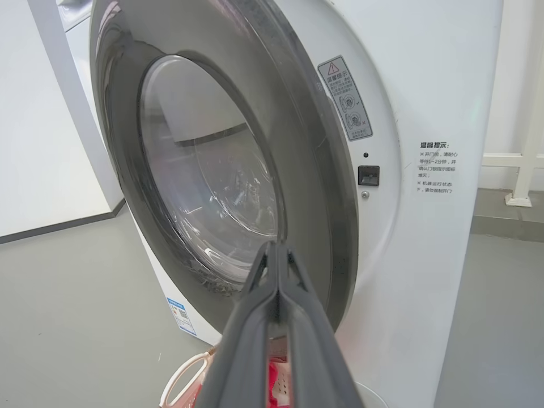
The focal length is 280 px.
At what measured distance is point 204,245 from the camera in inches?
19.62

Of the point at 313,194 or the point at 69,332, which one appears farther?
the point at 69,332

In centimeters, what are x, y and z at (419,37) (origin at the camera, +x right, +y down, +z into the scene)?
(11.9, -13.5, 22.3)

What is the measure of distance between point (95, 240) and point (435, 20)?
1560 mm

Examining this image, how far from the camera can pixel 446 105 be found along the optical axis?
0.232 metres

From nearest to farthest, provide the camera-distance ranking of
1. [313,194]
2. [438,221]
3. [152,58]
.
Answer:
[313,194] < [438,221] < [152,58]

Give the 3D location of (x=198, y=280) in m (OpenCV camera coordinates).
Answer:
(-0.132, 0.137, 0.495)

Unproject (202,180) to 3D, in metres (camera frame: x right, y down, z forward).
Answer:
(-0.125, -0.041, 0.492)

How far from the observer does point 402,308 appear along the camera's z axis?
336 mm

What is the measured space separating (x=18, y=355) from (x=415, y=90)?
1133 mm

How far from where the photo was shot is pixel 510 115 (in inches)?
36.88

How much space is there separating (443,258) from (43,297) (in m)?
1.267

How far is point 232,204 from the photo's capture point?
47.6 cm

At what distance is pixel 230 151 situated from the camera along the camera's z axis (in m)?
0.427

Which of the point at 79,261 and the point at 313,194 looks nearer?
the point at 313,194

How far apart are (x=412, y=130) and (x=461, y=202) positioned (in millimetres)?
80

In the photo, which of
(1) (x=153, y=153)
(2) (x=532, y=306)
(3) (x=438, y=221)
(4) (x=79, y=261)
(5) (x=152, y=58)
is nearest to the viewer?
(3) (x=438, y=221)

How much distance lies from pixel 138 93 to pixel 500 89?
3.616 feet

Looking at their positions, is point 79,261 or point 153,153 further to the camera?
point 79,261

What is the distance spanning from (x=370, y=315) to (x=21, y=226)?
6.035 feet

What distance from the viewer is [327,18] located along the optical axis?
0.257 m

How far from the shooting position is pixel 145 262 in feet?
3.615

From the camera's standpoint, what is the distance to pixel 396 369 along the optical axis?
381mm
